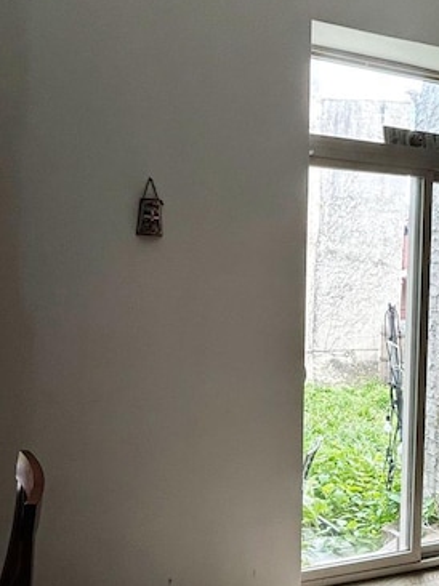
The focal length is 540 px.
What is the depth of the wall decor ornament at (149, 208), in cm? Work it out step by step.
Edges: (150, 177), (149, 239)
Real size ≈ 22.3 cm
Apparent size = sqrt((150 - 149)^2 + (239 - 177)^2) = 62 px
Distance from the camera = focal length * real size / apparent size = 540 * 22.3 / 62 = 194.2 cm
